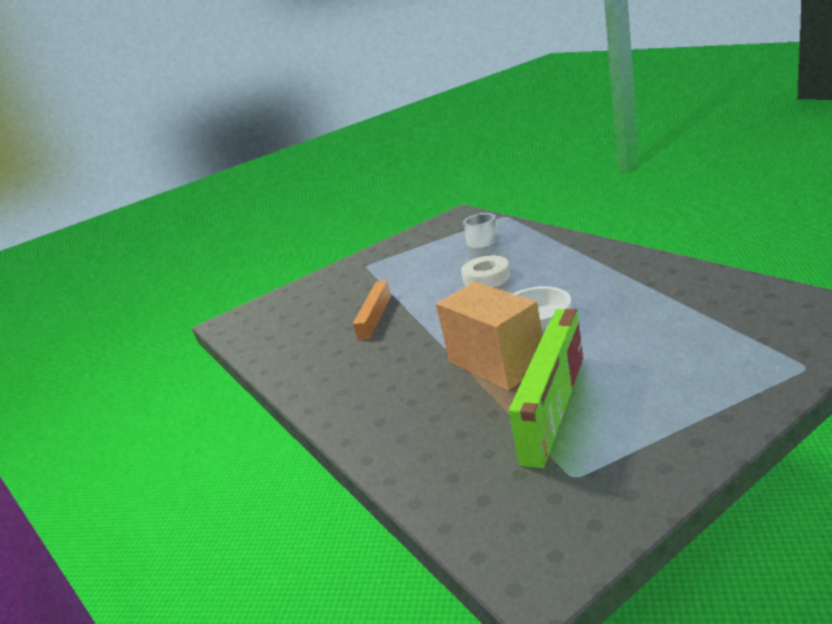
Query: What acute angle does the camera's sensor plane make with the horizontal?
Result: about 63 degrees
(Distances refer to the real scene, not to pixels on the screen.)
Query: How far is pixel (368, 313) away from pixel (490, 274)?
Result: about 17 cm
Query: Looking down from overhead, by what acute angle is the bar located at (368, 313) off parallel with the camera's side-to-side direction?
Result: about 78 degrees
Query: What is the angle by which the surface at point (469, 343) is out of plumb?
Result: about 0 degrees
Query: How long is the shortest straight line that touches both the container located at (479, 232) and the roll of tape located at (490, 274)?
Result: about 8 cm
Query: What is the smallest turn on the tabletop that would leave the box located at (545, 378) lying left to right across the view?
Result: about 66 degrees
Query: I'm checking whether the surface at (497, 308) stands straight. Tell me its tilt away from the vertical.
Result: about 90 degrees
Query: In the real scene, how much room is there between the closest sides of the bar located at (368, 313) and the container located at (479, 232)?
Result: about 17 cm
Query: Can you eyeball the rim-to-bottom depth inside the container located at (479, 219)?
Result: about 3 cm
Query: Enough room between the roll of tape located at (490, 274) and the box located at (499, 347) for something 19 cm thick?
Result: no
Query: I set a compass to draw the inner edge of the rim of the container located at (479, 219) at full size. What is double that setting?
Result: about 4 cm
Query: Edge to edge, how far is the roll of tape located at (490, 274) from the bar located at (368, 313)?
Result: about 10 cm
